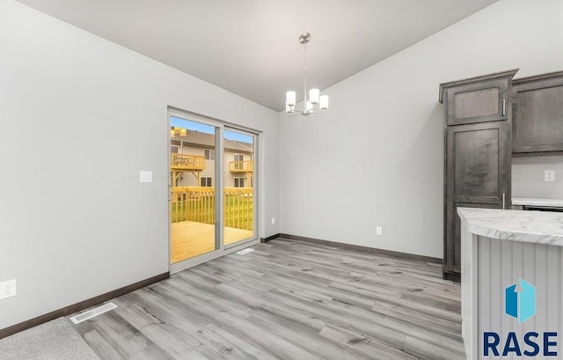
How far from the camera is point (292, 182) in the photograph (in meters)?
4.66

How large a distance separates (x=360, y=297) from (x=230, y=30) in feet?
10.4

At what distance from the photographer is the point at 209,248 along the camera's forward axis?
3701 millimetres

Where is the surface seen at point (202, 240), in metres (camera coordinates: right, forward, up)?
(-1.34, 3.99, -1.03)

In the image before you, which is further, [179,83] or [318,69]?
[318,69]

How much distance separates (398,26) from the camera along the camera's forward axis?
3.00 meters

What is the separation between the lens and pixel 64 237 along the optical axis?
6.95ft

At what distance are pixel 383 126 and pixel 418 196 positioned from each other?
117cm

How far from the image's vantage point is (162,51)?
267 cm

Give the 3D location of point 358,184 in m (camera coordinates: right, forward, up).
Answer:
(1.28, 3.90, -0.07)

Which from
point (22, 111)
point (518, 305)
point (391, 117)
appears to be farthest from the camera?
point (391, 117)

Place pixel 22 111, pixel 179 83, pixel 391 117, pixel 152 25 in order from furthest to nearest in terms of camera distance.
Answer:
pixel 391 117 > pixel 179 83 > pixel 152 25 > pixel 22 111

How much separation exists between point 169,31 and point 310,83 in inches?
89.2

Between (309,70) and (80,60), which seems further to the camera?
(309,70)

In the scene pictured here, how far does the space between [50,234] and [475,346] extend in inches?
122

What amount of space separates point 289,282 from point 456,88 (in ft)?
9.64

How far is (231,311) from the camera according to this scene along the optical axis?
7.11 ft

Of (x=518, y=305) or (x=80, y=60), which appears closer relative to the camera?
(x=518, y=305)

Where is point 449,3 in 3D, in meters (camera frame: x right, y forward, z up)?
(1.96, 2.75, 2.07)

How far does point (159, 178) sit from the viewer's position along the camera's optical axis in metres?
2.84

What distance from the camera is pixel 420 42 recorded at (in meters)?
3.37

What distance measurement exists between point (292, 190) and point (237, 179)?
3.67 feet

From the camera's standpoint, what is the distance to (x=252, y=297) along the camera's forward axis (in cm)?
241
